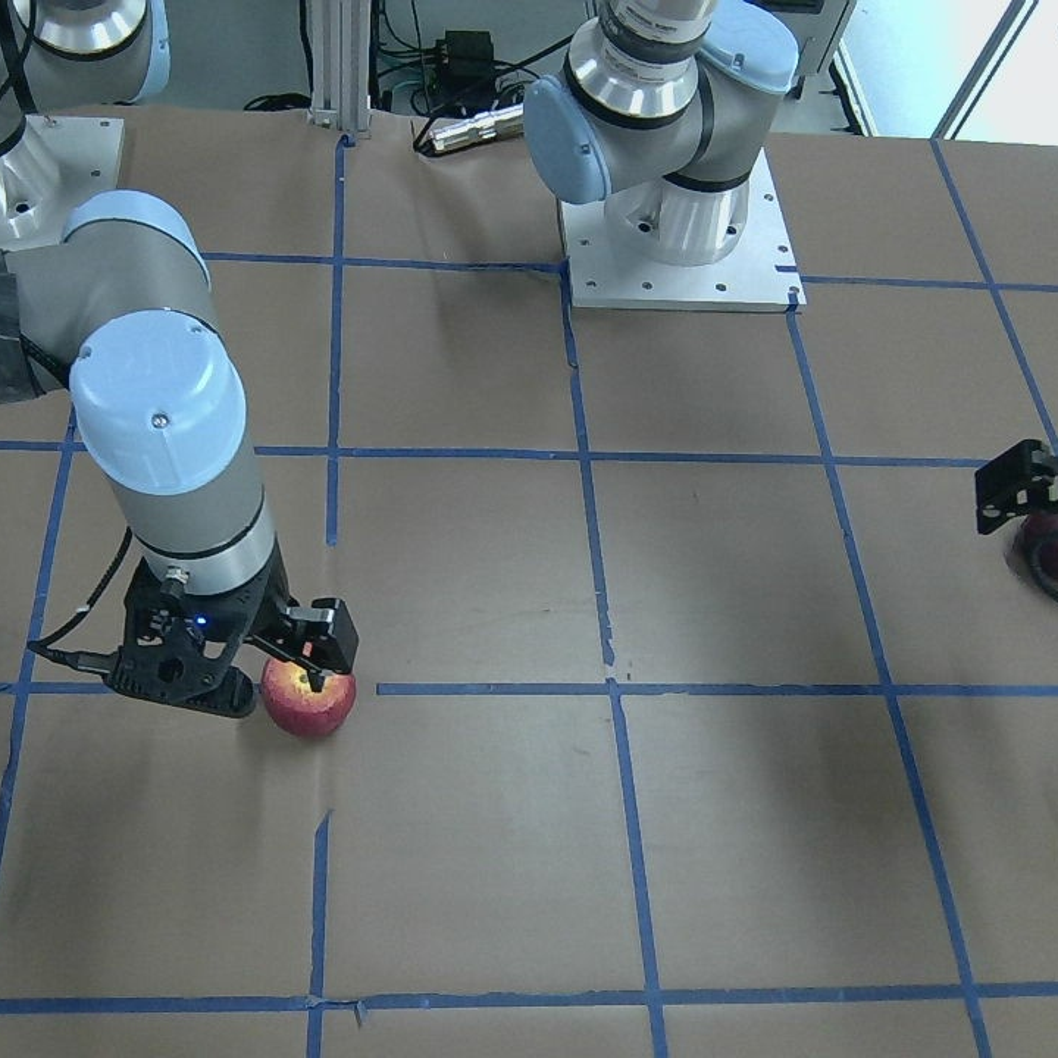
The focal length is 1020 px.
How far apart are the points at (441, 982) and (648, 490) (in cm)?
47.5
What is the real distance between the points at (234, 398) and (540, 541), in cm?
49.8
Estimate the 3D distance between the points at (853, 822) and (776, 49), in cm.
68.0
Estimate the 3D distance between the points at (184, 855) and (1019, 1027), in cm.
62.8
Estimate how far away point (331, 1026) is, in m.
0.724
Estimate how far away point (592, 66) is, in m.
0.865
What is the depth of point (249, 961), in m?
0.743
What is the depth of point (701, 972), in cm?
75.9
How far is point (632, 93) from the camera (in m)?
0.863
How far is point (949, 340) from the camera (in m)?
1.086
